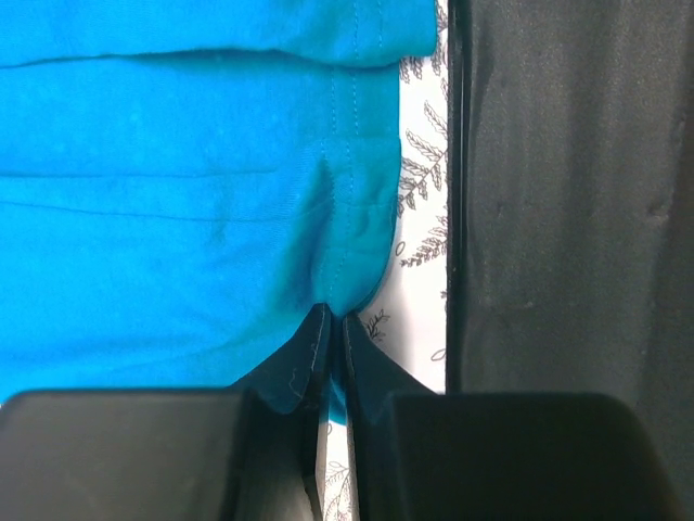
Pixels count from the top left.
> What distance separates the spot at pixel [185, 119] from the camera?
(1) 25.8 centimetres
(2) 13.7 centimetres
(2) 13.7 centimetres
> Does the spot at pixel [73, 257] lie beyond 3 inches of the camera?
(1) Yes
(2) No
(1) Yes
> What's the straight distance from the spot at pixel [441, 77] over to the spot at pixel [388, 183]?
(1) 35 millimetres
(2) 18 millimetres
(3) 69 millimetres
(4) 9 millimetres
(1) 35 millimetres
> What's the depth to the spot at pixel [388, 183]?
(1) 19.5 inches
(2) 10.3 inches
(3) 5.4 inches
(3) 5.4 inches
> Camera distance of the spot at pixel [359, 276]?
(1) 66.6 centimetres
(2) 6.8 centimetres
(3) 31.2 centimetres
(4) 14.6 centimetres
(4) 14.6 centimetres
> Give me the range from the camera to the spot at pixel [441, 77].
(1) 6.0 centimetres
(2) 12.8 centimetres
(2) 12.8 centimetres
